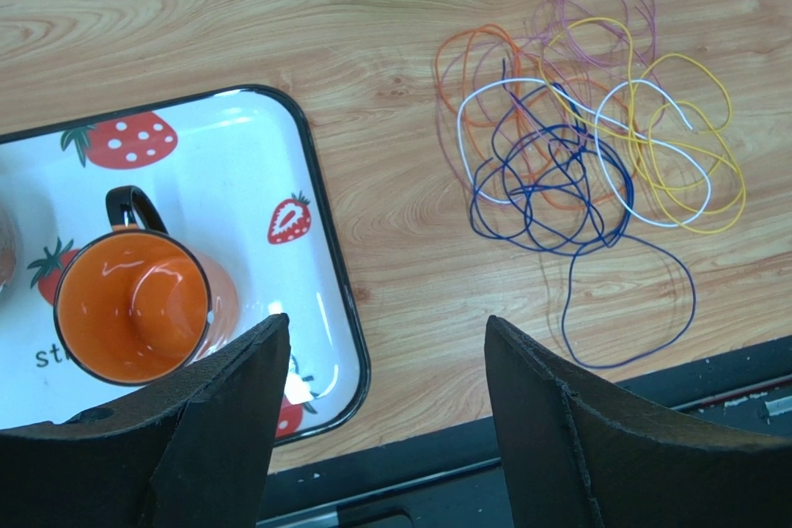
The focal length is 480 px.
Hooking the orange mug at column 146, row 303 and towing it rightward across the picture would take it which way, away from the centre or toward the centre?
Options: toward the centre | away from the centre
toward the centre

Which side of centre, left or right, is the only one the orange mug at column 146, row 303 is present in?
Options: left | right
left

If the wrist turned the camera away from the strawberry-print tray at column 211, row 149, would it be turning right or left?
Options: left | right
right

